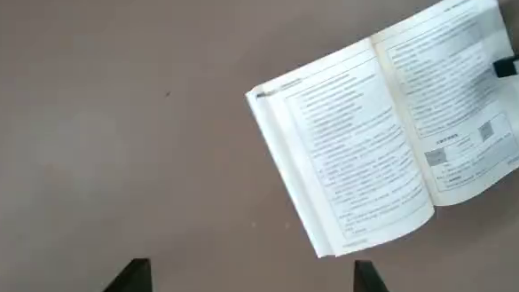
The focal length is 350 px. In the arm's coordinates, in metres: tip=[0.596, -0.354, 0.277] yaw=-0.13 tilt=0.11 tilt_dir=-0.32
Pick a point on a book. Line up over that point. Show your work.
Book: pixel (400, 125)
Spot straight below the gripper: (245, 160)
Error right in the image ≈ 0.188 m
Error up in the image ≈ 0.043 m
Image right, in the arm's axes = (cos(yaw), sin(yaw)) = (cos(-0.13), sin(-0.13)) = (0.992, -0.130)
Image up, in the arm's axes = (-sin(yaw), cos(yaw)) = (0.130, 0.992)
Move = error right * image right + error up * image up = 0.188 * (0.992, -0.130) + 0.043 * (0.130, 0.992) = (0.192, 0.018) m
Target = tip + move = (0.596, -0.354) + (0.192, 0.018) = (0.788, -0.336) m
Length of the move = sqrt(0.192^2 + 0.018^2) = 0.193 m
Already lined up (within 0.02 m)? 0.193 >= 0.02, so no
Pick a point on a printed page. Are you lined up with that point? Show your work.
Printed page: pixel (469, 119)
Spot straight below the gripper: (245, 160)
Error right in the image ≈ 0.277 m
Error up in the image ≈ 0.049 m
Image right, in the arm's axes = (cos(yaw), sin(yaw)) = (cos(-0.13), sin(-0.13)) = (0.992, -0.130)
Image up, in the arm's axes = (-sin(yaw), cos(yaw)) = (0.130, 0.992)
Move = error right * image right + error up * image up = 0.277 * (0.992, -0.130) + 0.049 * (0.130, 0.992) = (0.281, 0.013) m
Target = tip + move = (0.596, -0.354) + (0.281, 0.013) = (0.877, -0.341) m
Length of the move = sqrt(0.281^2 + 0.013^2) = 0.281 m
Lined up (within 0.02 m)? 0.281 >= 0.02, so no
